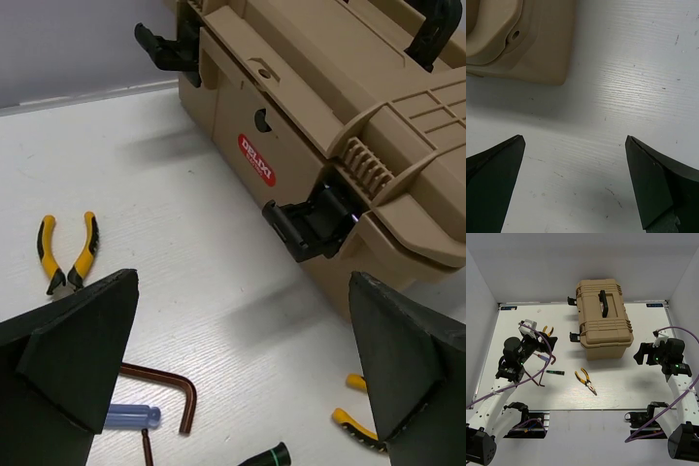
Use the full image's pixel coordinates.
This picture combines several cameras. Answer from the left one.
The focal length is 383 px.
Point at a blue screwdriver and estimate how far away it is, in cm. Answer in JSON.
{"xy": [131, 418], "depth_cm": 32.4}
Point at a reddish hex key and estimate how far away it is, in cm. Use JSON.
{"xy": [170, 379], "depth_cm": 35.0}
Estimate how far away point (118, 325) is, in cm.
13.2
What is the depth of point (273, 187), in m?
0.417
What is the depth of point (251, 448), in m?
0.336
